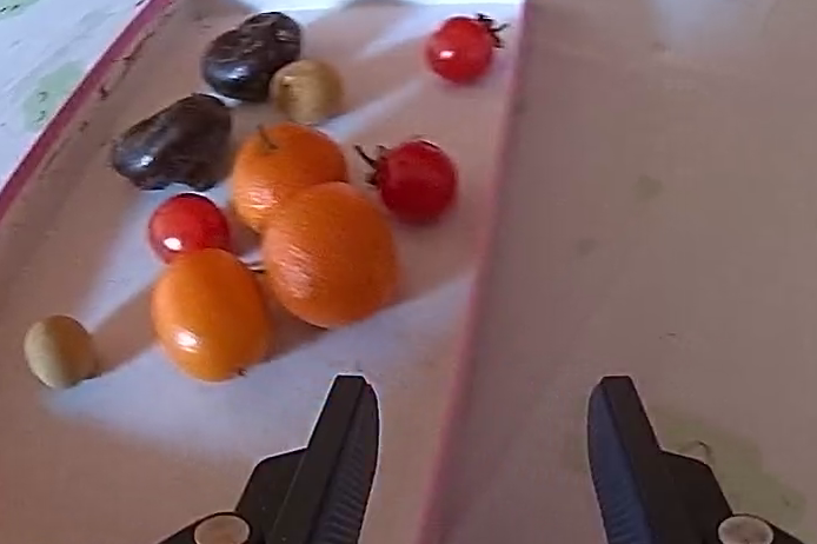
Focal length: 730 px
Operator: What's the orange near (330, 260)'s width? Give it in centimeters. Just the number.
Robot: 3.8
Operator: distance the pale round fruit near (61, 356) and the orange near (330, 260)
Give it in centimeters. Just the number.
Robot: 9.6
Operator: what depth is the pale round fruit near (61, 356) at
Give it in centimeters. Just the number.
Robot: 19.5
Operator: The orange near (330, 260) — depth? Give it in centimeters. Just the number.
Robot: 19.2
